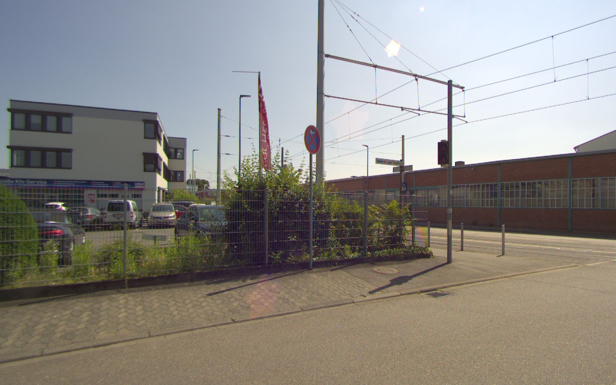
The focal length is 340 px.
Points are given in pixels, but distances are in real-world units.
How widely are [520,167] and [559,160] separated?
268 cm

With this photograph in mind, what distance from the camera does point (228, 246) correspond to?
8.01m

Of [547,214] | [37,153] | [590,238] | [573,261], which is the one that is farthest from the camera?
[37,153]

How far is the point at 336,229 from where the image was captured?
29.4 feet

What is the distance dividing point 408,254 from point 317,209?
2.37 meters

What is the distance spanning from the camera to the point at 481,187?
2999 cm

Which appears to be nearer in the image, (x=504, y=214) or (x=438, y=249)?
(x=438, y=249)

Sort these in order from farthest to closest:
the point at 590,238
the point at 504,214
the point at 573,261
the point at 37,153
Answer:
the point at 37,153
the point at 504,214
the point at 590,238
the point at 573,261

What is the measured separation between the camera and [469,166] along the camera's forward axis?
3040 centimetres

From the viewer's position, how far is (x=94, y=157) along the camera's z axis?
36569mm

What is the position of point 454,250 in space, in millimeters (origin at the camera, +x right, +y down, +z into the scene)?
(3870, 1464, 8926)

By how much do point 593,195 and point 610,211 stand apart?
139 cm

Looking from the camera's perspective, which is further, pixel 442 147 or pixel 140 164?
pixel 140 164

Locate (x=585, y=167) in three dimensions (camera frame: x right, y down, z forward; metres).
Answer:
(18.86, -1.60, 22.80)

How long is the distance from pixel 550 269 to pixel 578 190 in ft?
69.1

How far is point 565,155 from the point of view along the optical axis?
2374 cm

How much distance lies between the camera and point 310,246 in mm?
7789

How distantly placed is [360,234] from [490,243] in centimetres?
597

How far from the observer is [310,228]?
27.0 feet

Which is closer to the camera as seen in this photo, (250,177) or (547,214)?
(250,177)

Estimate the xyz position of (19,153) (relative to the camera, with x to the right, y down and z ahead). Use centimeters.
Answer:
(-2918, -380, 3622)

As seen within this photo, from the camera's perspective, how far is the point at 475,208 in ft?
97.7

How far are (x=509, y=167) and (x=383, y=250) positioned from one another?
2389 centimetres
